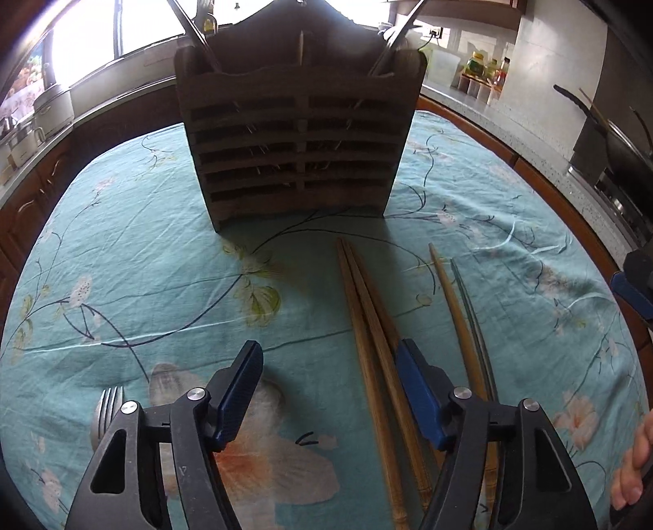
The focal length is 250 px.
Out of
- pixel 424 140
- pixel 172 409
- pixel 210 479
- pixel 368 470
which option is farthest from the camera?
pixel 424 140

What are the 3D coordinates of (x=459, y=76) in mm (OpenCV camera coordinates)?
(584, -884, 754)

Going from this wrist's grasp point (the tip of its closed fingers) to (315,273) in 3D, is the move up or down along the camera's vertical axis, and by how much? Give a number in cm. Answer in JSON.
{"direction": "up", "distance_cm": 3.7}

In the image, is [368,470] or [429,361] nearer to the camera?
[368,470]

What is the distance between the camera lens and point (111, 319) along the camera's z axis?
0.475 feet

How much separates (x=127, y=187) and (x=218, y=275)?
0.217m

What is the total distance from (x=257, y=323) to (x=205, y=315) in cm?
3.7

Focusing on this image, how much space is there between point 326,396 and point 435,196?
23.8 cm

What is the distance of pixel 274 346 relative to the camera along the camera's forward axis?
150mm

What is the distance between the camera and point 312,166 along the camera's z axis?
0.182 meters

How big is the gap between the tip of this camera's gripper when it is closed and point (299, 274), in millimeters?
67

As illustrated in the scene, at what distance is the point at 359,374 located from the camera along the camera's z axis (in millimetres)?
142

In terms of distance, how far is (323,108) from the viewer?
0.466 ft

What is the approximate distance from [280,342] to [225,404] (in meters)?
0.076

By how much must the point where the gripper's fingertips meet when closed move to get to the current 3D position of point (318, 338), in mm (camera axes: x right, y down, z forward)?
(-5, 3, 24)

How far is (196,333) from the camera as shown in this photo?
0.149 m

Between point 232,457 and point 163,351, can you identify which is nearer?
point 232,457

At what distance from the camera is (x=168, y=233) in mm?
198

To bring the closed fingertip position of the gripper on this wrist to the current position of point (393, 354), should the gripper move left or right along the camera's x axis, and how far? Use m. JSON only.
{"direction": "right", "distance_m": 0.042}

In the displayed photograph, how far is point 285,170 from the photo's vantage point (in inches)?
7.04

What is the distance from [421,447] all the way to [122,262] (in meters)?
0.262

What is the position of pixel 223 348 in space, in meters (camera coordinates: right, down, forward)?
(-0.063, 0.043, 0.145)

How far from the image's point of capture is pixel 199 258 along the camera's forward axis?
0.184m

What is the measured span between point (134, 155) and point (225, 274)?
1.059 ft

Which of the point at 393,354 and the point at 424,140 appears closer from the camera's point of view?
the point at 393,354

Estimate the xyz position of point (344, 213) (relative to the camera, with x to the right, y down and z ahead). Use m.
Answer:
(0.016, -0.057, 0.226)

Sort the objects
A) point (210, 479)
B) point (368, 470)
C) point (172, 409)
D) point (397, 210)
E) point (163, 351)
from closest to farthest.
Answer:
point (210, 479) → point (172, 409) → point (368, 470) → point (163, 351) → point (397, 210)
